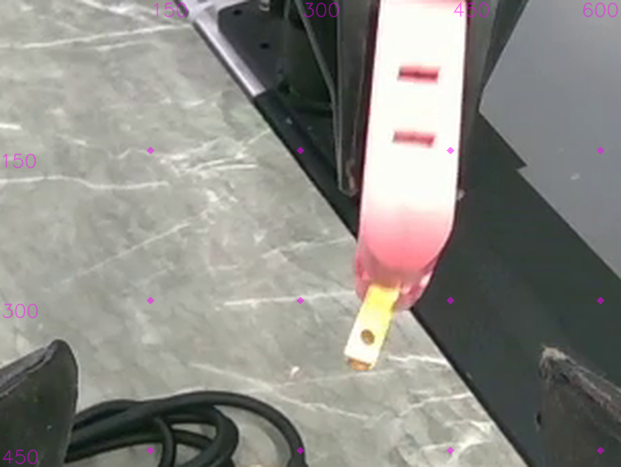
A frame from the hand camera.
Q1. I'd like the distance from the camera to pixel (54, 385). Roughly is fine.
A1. 0.14 meters

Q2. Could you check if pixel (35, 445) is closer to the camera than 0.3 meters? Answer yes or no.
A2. yes

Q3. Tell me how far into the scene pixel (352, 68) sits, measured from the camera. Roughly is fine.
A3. 0.17 meters

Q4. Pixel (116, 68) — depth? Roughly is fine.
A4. 0.55 meters

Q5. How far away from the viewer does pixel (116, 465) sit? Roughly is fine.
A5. 0.38 meters

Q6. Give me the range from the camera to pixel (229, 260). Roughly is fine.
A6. 0.46 meters

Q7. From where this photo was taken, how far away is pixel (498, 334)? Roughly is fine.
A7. 0.43 meters

